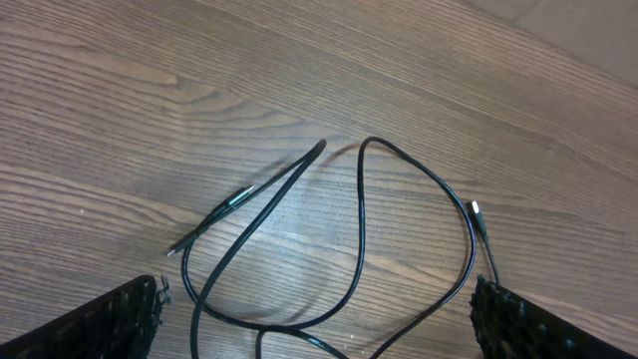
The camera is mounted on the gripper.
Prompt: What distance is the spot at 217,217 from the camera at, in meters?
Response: Maybe 0.305 meters.

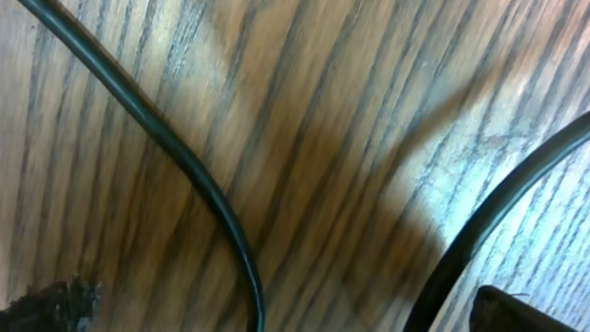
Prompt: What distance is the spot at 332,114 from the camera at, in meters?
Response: Maybe 0.093 meters.

